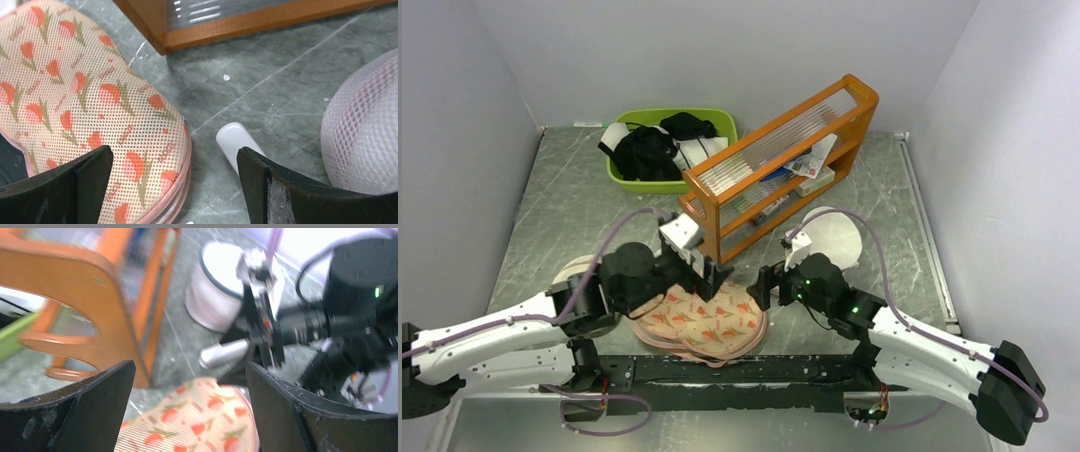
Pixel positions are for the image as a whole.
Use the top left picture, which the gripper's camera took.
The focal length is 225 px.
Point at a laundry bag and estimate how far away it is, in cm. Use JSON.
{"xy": [78, 103], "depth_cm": 24.2}
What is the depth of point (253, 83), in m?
0.233
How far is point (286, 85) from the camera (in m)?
0.223
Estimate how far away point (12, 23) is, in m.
0.286
